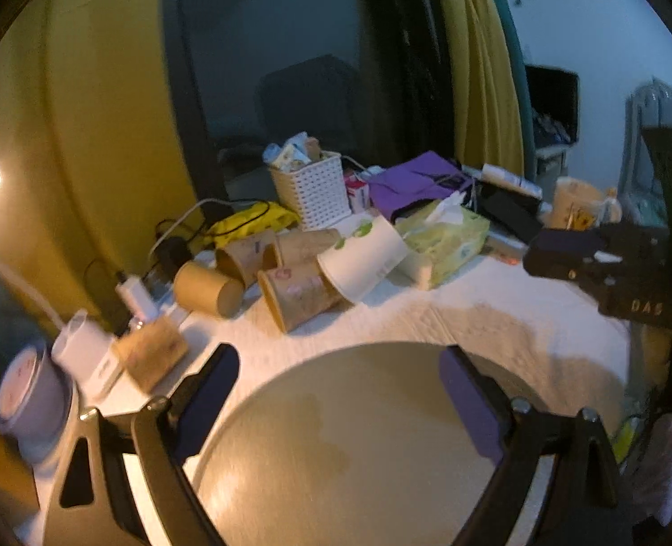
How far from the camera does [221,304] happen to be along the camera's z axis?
0.31m

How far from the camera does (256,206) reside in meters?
0.45

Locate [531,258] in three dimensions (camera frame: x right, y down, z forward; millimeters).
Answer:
(125, -9, 143)

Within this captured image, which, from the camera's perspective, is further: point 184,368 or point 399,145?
point 399,145

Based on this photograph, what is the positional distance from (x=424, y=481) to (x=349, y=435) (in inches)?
2.76

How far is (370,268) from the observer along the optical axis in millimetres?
275

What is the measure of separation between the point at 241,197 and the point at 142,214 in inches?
9.09

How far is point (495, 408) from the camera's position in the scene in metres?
0.07

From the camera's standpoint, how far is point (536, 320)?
23.2 cm

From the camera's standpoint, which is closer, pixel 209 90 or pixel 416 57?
pixel 209 90

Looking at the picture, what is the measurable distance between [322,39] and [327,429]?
2.823 feet

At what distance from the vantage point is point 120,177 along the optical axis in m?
0.27

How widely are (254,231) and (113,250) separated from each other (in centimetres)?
22.0

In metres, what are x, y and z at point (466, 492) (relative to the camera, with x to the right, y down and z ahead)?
(0.091, 0.153, 0.129)

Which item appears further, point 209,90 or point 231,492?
point 209,90

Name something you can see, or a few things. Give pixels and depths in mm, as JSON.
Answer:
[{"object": "round metal tray", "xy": [339, 455], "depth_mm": 175}, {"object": "white cup", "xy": [365, 258], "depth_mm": 271}]

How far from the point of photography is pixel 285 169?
408 mm

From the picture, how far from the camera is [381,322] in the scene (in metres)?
0.28
